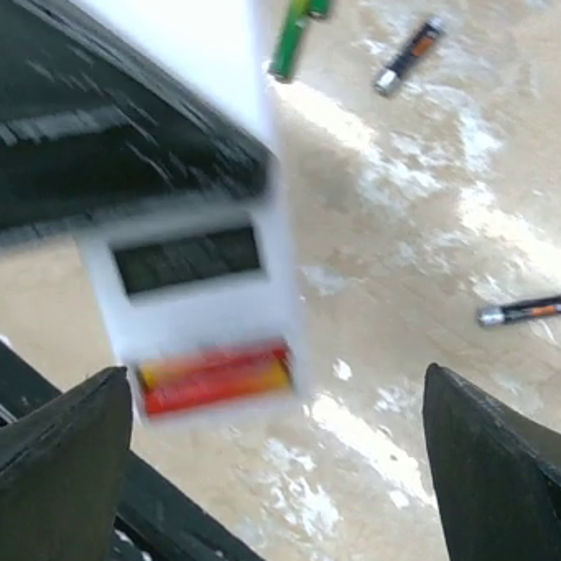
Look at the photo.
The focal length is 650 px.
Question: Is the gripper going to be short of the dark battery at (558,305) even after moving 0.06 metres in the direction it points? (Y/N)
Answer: Y

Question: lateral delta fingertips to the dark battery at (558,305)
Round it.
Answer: 0.13 metres to the right

